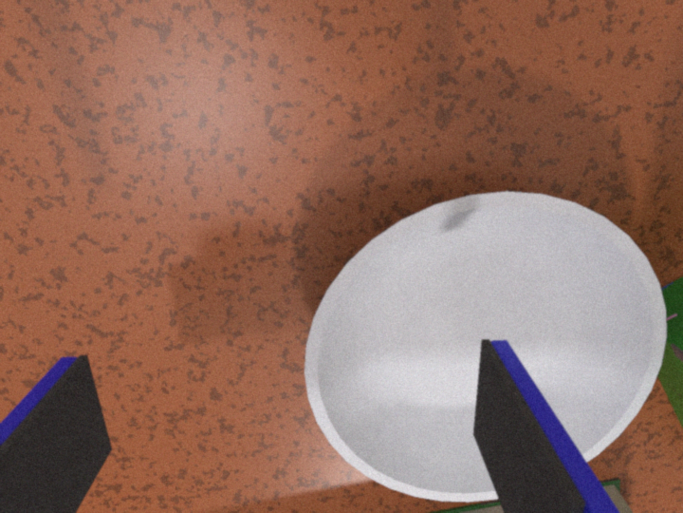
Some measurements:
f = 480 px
(1) depth of the spot at (254, 291)
Round it.
Solution: 5 in
(2) Depth to the spot at (299, 439), please. Round it.
Solution: 6 in
(3) Is the bowl @ (462, 294) nearer than 2 in to the camera or not?
Solution: No
(4) Looking at this photo, what's the depth of the spot at (603, 72)? Round it.
Solution: 4 in
(5) Give an estimate of the distance between the bowl @ (462, 294) and the spot at (254, 291). Round it.
Solution: 2 in
(6) How far is the spot at (319, 107) from me, looking through this camera? Round it.
Solution: 4 in
(7) What is the distance between the spot at (613, 45) and the spot at (1, 76), measured point to point? Round it.
Solution: 5 in
(8) How far does the spot at (421, 95) lie from the point of view of this shot? Round it.
Solution: 4 in
